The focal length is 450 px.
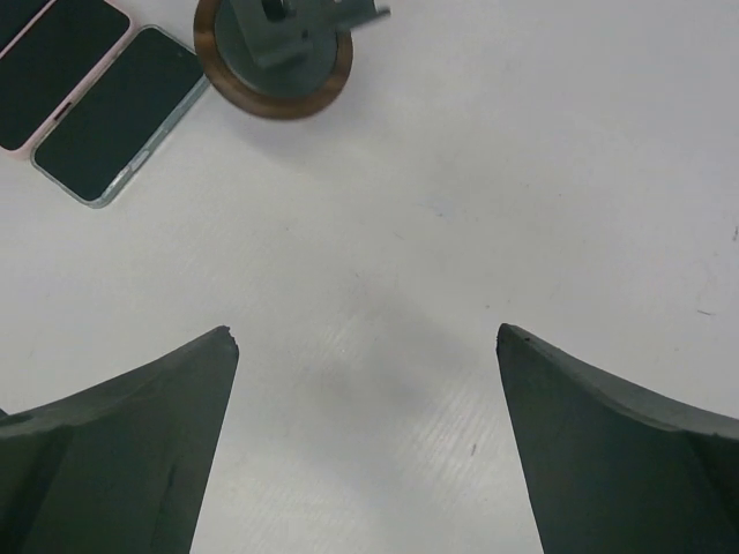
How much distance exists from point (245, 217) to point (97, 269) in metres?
0.118

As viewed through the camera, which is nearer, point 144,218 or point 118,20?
point 144,218

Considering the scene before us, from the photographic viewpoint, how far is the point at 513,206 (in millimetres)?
344

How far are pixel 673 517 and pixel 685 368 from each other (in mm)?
314

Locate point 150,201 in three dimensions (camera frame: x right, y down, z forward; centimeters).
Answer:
(-17.2, -6.4, 34.9)

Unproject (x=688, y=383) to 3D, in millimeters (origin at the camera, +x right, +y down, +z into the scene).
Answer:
(226, 71, 317)

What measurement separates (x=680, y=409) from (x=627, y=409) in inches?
0.41

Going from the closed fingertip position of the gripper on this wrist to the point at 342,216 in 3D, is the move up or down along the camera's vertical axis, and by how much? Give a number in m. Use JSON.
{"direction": "up", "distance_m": 0.069}

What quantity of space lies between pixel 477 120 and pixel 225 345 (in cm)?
29.5

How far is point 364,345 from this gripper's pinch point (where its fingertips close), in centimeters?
17.9

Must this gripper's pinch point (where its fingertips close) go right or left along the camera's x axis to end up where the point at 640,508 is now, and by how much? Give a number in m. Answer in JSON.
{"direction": "right", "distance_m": 0.044}

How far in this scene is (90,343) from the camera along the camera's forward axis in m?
0.329

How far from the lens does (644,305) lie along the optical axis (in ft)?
1.077

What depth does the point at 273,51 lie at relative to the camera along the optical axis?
0.243 m

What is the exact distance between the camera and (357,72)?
36.8 cm

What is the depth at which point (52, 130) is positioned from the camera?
13.92 inches

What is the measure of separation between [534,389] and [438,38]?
34.6 cm

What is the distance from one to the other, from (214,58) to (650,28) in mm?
353

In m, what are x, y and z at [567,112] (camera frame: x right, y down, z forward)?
(0.158, -0.137, 0.358)

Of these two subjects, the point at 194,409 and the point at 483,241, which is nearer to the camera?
the point at 194,409

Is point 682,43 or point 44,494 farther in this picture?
point 682,43

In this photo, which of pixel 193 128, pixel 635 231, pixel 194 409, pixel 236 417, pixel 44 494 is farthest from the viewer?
pixel 193 128

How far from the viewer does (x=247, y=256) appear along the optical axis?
34.0 centimetres

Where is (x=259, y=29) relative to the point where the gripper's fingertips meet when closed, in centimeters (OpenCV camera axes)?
(-5.9, -15.5, 9.2)

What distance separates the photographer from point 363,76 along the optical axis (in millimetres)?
367

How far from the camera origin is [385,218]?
34.4 centimetres

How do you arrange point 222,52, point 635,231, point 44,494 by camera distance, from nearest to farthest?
point 44,494, point 222,52, point 635,231
